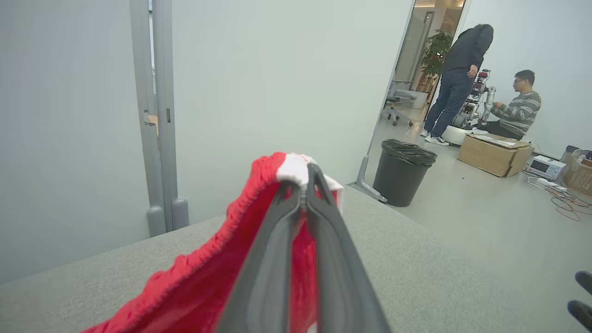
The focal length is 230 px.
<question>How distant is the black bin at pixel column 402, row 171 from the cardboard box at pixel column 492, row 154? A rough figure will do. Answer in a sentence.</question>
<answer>It comes to 1.9 m.</answer>
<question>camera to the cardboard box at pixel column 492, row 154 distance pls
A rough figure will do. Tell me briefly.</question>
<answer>Looks like 2.3 m.</answer>
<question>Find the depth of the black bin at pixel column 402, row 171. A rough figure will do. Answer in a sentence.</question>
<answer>It's about 1.2 m away.</answer>
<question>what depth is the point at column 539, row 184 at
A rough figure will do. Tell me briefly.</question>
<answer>2.2 m, roughly.</answer>
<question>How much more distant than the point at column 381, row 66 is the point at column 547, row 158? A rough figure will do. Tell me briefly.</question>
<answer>1.4 m farther.</answer>
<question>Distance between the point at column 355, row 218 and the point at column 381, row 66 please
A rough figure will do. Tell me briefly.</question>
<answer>Close to 0.8 m.</answer>
